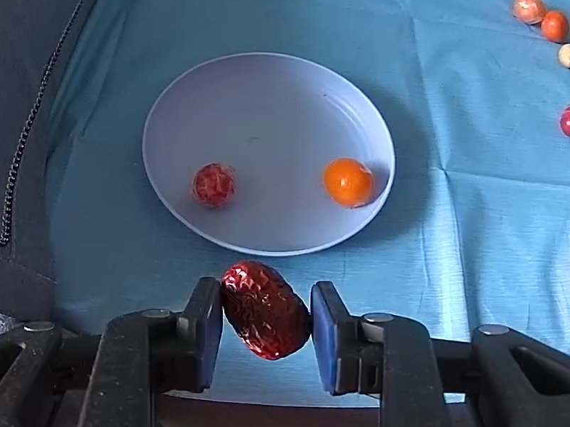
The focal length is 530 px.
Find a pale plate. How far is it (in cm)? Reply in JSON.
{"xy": [271, 94], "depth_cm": 46.7}
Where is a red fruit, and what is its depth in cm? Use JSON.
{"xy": [213, 185], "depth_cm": 38.5}
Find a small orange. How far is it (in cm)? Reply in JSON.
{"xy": [347, 181], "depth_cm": 39.7}
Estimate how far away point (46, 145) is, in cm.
40.6
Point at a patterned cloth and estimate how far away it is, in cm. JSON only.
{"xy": [499, 201], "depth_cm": 43.3}
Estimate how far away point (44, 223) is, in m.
0.361
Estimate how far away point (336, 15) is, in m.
0.559
